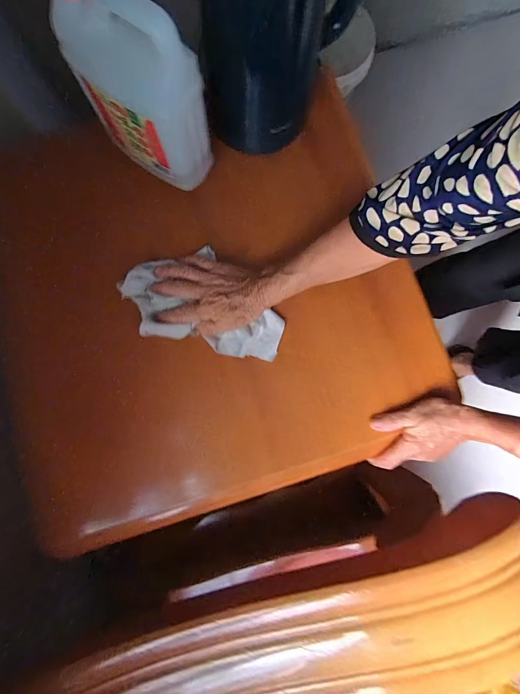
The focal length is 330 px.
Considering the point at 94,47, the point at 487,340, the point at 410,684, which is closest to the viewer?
the point at 94,47

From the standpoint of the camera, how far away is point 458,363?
86.0cm

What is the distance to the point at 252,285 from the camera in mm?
396

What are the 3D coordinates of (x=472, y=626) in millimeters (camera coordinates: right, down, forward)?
(208, 273, 367)

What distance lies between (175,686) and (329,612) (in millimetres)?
190

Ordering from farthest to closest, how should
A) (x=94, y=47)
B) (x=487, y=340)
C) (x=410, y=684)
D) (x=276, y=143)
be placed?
(x=487, y=340), (x=276, y=143), (x=410, y=684), (x=94, y=47)

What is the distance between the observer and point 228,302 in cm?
39.8

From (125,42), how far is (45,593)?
74.7cm

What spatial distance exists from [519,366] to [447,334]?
348 millimetres

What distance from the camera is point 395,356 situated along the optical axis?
45.2cm

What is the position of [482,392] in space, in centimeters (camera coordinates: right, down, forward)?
(53.9, 10.2, 84.6)

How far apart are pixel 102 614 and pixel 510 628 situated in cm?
54.4

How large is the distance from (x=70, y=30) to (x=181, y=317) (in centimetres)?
29.4

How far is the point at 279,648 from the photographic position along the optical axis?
383 mm

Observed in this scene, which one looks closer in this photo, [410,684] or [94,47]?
[94,47]

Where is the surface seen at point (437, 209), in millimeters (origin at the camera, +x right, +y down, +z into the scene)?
(146, -115, 268)

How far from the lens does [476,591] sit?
1.205 ft

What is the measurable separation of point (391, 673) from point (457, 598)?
9.7cm

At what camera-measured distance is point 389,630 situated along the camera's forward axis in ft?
1.208

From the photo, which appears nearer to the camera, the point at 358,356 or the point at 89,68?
the point at 89,68

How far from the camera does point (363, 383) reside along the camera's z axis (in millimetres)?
450

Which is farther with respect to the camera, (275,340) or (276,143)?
(276,143)

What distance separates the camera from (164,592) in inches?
23.64
